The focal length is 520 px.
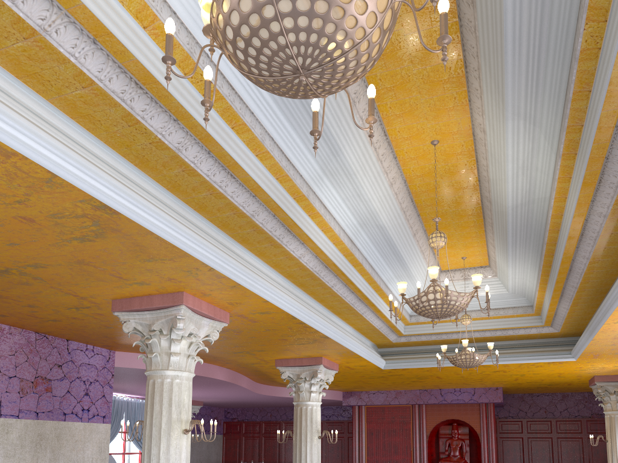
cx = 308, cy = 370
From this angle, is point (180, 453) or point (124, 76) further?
point (180, 453)

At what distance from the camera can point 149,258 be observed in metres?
4.93

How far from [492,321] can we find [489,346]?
1758 millimetres

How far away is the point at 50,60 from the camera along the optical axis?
3136 millimetres

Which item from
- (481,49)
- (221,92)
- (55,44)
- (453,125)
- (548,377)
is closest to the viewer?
(55,44)

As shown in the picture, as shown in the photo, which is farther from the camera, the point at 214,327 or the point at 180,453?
the point at 214,327

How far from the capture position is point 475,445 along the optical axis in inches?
643

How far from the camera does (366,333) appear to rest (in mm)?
10719

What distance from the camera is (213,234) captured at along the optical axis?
18.3 feet

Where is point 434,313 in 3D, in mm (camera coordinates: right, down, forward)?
(1335, -610, 5511)

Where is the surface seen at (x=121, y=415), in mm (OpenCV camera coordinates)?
(-5632, 1360, 15483)

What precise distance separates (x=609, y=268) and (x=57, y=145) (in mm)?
6489

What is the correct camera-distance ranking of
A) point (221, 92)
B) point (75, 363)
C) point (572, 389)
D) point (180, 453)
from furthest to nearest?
point (572, 389) > point (75, 363) > point (180, 453) > point (221, 92)

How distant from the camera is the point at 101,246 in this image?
15.2ft

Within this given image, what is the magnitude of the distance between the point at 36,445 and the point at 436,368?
320 inches

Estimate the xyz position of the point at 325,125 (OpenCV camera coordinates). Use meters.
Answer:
(0.15, -2.29, 4.81)

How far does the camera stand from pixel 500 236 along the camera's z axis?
25.1ft

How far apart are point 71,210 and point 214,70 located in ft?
4.89

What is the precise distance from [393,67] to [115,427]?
13145 millimetres

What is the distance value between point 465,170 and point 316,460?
20.4 ft

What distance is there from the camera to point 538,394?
17183 mm

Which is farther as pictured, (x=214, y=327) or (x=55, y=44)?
(x=214, y=327)

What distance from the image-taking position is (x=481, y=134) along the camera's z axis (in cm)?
552
